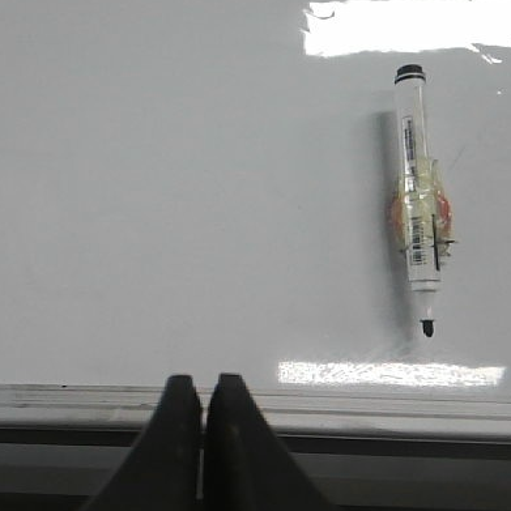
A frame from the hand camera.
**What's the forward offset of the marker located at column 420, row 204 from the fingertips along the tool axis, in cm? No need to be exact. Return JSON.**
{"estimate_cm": 20}

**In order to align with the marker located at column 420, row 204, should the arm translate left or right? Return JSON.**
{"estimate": "right"}

